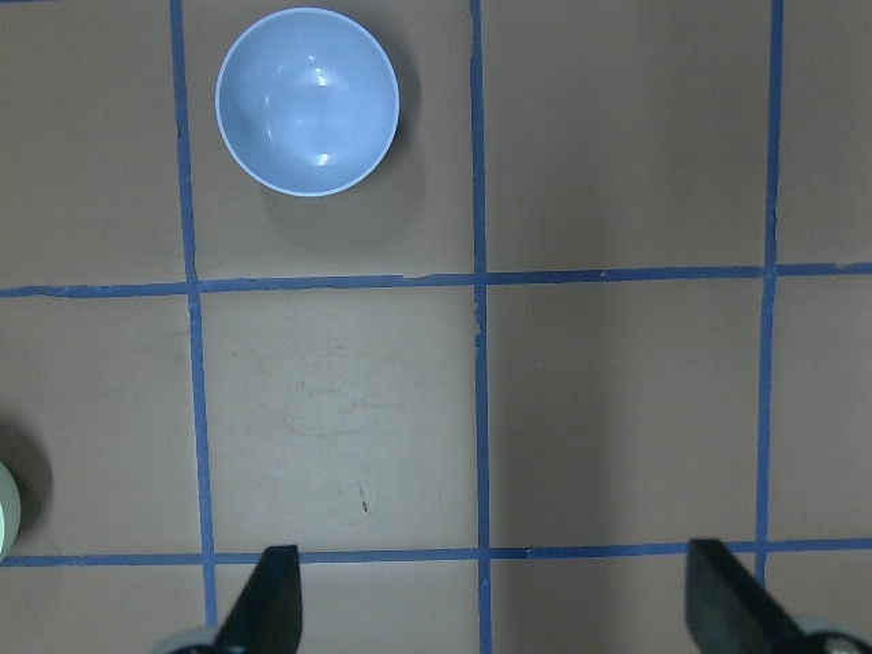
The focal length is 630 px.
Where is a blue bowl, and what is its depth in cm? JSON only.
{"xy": [307, 94], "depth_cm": 50.6}
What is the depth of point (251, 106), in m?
0.492
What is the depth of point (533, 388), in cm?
53.9
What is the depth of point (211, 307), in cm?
53.4
